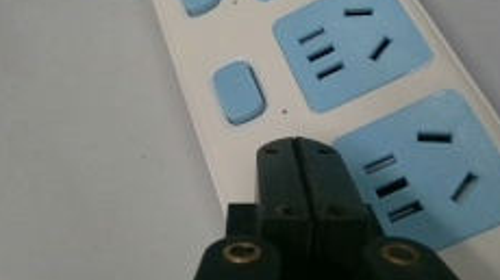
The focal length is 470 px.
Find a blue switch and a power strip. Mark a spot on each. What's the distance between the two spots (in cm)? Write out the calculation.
Blue switch: pixel (238, 87), depth ≈ 13.2 cm
Power strip: pixel (314, 57), depth ≈ 13.1 cm
Difference across the image ≈ 2.3 cm
Depth difference = 13.2 − 13.1 = 0.1 cm
Total distance = √(difference across the image² + depth difference²) = √(2.3² + 0.1²) = 2.3 cm
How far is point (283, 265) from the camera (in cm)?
7.5
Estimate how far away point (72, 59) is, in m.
0.199
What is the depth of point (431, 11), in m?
0.158
